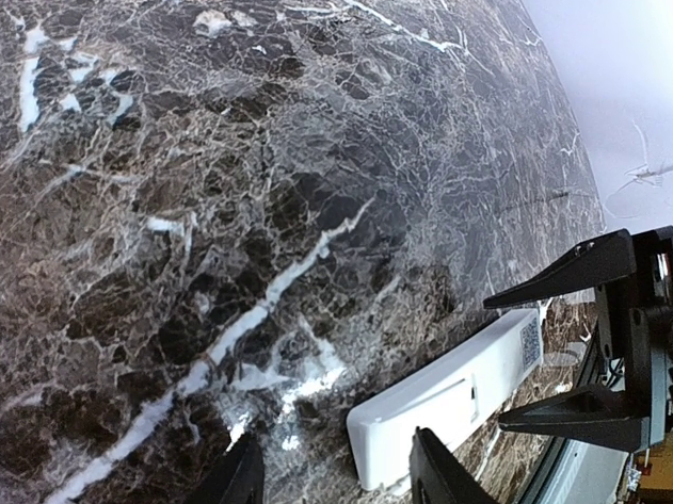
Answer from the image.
Can you tell how far the point at x=480, y=292 is from the camera?
(A) 37 inches
(B) 8 inches
(C) 17 inches
(D) 81 inches
Answer: (B)
Which of the point at x=645, y=202 and the point at x=308, y=354 is the camera farther from?
(A) the point at x=308, y=354
(B) the point at x=645, y=202
Answer: (B)
Any idea how far the point at x=74, y=486 is from the point at x=480, y=292?
(A) 5 inches
(B) 3 inches
(C) 8 inches
Answer: (C)
what's the gap in depth from the point at x=227, y=441 to the point at x=319, y=315
(in inches) A rough figure will do.
Answer: 1 inch
Camera distance of the point at x=74, y=486?
(A) 3 inches
(B) 5 inches
(C) 9 inches
Answer: (A)
Along the viewing direction, how far away is the point at x=511, y=21?
(A) 15 inches
(B) 32 inches
Answer: (A)
Distance between the point at x=645, y=202 and the point at x=308, y=354 please
(A) 16 inches
(B) 28 inches
(C) 9 inches
(D) 49 inches
Answer: (B)
How far do you reckon the point at x=319, y=315 is from the point at x=227, y=441?
(A) 2 inches
(B) 3 inches
(C) 1 inch
Answer: (A)
